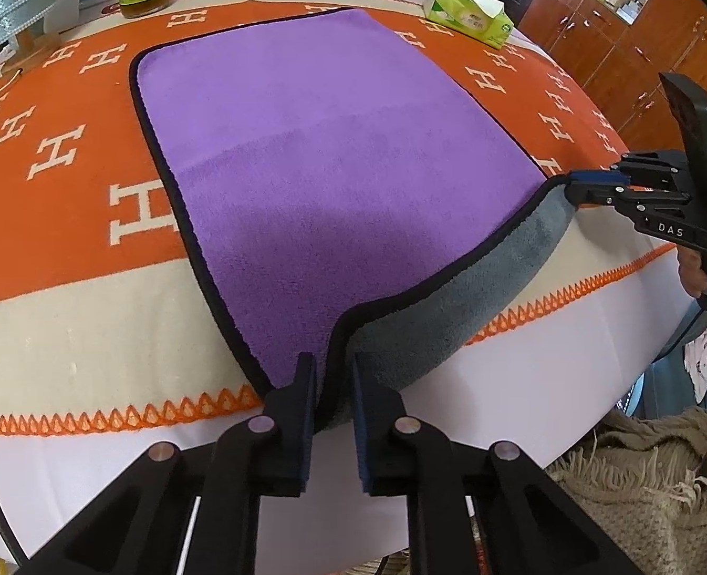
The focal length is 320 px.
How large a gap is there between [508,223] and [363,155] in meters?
0.106

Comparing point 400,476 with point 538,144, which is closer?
point 400,476

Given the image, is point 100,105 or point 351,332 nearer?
point 351,332

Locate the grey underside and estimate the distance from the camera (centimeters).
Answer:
[460,314], 15.7 centimeters

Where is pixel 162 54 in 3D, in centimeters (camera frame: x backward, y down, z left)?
(-19.7, -21.3, 16.8)

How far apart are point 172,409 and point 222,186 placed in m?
0.121

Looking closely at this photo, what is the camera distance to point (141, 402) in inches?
4.67

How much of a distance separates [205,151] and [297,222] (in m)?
0.077

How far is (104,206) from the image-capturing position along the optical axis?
14.6 centimetres

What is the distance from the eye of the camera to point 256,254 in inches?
6.09

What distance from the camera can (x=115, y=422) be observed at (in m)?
0.111

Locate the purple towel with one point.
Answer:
[329, 172]

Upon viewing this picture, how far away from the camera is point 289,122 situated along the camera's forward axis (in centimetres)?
19.4

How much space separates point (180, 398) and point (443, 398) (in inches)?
5.06

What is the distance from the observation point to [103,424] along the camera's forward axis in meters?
0.108

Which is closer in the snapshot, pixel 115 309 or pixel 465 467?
pixel 465 467

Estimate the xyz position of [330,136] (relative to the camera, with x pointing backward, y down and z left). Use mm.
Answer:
(-197, -99, 14)

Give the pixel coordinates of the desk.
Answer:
(40, 304)

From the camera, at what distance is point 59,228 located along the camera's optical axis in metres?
0.132

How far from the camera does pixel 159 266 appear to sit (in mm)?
144
